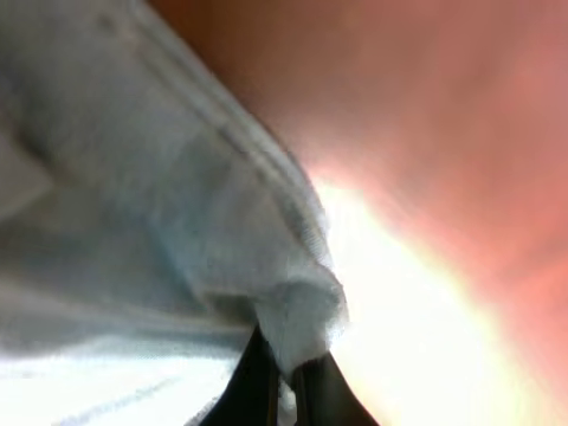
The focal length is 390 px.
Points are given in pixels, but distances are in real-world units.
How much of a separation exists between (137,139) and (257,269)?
0.117 feet

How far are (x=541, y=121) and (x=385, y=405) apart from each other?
9.5cm

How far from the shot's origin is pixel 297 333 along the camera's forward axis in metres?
0.084

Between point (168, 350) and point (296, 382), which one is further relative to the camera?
point (168, 350)

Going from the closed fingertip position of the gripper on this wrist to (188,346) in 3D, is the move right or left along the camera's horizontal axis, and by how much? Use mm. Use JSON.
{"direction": "left", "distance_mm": 22}

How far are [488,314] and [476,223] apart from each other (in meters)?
0.036

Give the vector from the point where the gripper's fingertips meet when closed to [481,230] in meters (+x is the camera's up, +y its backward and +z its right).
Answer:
(0.030, -0.003, 0.050)

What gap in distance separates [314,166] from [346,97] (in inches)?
0.57

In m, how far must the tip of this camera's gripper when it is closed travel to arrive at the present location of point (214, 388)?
0.022

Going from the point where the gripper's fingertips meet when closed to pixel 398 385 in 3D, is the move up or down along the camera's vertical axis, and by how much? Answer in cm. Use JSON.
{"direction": "down", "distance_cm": 2.0}

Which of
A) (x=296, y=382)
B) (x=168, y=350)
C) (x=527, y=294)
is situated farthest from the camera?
(x=527, y=294)

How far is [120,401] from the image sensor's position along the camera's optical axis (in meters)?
0.098

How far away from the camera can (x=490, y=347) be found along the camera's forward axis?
12.4cm

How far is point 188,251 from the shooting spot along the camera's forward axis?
3.14 inches

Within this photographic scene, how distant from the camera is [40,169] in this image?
0.221 ft

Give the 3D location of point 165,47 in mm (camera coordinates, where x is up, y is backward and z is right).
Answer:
(27, -62, -19)

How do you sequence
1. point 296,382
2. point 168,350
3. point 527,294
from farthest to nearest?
point 527,294, point 168,350, point 296,382

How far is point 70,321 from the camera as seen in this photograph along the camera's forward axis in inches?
3.21

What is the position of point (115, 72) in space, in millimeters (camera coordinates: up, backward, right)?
(23, -63, -28)

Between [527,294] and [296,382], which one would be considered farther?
[527,294]

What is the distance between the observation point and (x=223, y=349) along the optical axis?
3.66 inches

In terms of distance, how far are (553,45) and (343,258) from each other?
0.062m

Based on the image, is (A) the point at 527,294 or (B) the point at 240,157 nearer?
(B) the point at 240,157

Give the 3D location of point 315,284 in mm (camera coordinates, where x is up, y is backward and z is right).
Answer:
(-17, -90, 7)

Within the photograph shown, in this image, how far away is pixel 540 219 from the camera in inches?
3.97

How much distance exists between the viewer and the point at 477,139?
0.084 metres

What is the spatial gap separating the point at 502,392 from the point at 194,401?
11.1 cm
